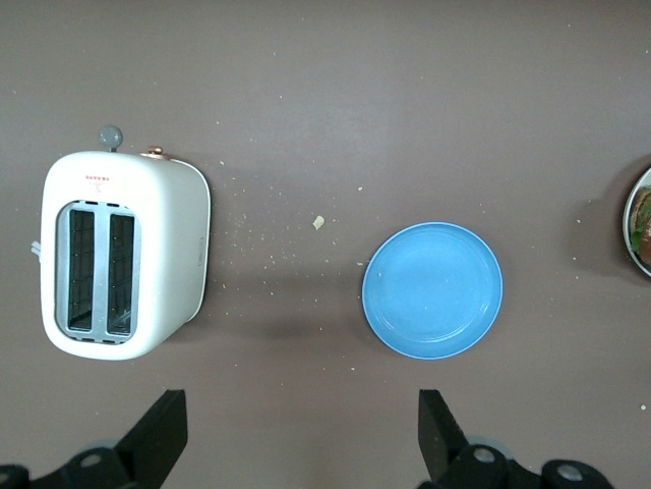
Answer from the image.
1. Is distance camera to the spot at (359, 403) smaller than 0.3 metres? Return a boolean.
False
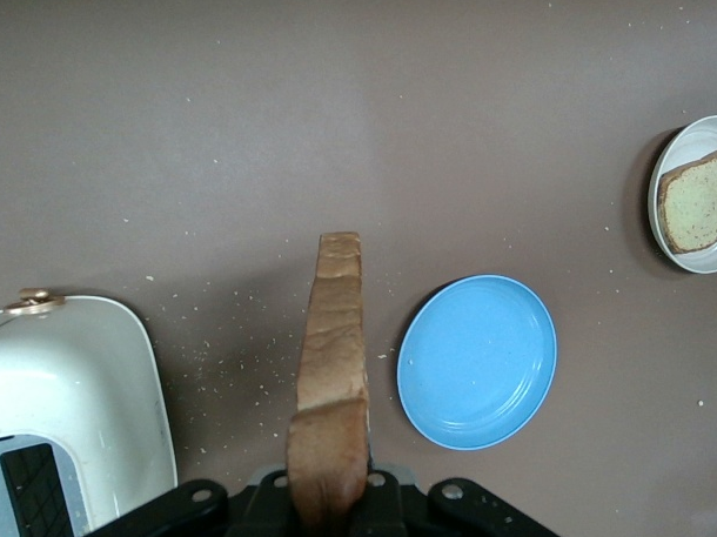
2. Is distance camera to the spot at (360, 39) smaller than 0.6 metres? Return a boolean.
True
